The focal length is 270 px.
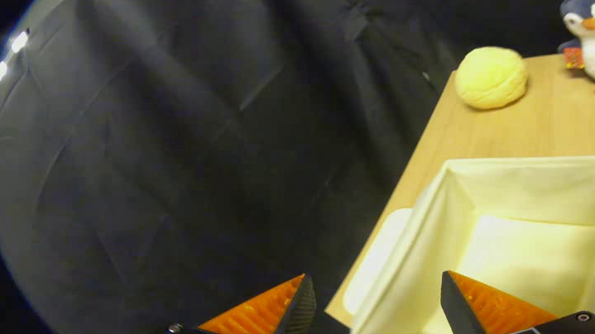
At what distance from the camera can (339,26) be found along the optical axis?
2.697 feet

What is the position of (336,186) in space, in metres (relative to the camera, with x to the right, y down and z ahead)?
(0.126, 0.073, 0.884)

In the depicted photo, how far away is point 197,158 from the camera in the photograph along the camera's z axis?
2.224ft

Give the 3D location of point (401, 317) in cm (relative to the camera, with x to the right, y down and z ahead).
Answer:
(10.1, 19.2, 23.8)

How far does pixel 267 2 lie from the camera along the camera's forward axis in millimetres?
733

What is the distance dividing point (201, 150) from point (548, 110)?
794 mm

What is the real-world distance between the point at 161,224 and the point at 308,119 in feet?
1.797

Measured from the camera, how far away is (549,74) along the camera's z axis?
1.188 feet

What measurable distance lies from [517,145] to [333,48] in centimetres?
70.4

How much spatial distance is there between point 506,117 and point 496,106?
0.036 meters

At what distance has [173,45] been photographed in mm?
634

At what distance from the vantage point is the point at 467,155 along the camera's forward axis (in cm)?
45.6

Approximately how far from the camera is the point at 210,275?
26.49 inches

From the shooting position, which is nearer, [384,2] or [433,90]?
[384,2]

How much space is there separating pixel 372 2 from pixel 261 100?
21.74 inches

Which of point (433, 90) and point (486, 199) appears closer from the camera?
point (486, 199)

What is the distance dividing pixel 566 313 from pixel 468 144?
1.367ft

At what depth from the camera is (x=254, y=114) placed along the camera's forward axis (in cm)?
75.0

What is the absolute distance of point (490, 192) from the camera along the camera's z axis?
250 millimetres

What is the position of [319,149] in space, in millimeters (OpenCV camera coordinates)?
(69, -64, 855)

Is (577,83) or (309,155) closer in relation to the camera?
(577,83)

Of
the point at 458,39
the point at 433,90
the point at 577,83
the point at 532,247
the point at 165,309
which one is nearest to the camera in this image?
the point at 532,247

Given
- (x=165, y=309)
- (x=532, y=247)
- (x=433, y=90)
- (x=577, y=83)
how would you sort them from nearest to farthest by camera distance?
(x=532, y=247), (x=577, y=83), (x=165, y=309), (x=433, y=90)
